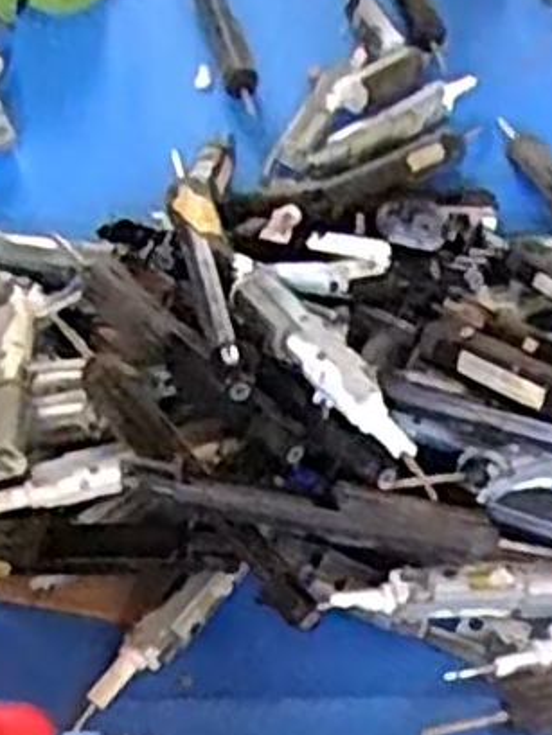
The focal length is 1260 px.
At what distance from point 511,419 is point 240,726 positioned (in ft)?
0.49

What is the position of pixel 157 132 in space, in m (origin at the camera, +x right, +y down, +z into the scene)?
(-0.067, -0.133, 0.724)

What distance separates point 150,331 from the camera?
1.646 ft

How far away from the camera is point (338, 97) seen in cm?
69.5

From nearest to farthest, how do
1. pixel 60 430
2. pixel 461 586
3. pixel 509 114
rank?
pixel 461 586
pixel 60 430
pixel 509 114

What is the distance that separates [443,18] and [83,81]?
0.706ft

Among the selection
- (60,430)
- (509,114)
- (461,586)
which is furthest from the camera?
(509,114)

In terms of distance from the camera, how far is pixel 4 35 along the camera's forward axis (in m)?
0.75

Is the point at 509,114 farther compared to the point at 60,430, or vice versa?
the point at 509,114

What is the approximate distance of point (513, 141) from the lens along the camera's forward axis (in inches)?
26.80

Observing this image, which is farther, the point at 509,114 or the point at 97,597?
the point at 509,114

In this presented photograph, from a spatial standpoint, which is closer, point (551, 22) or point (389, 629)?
point (389, 629)

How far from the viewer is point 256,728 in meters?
0.44

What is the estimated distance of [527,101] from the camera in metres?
0.72

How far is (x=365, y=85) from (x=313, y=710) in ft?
1.24

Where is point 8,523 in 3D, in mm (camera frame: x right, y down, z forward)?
(-102, 59, 476)

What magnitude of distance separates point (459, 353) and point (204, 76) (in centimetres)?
31.0

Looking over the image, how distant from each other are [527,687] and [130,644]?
0.472 ft

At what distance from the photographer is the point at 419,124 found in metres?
0.69

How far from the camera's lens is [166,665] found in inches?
17.96

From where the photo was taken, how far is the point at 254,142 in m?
0.69

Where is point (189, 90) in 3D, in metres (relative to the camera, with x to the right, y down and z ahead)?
(-0.050, -0.161, 0.745)

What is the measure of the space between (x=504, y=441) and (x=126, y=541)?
148 mm
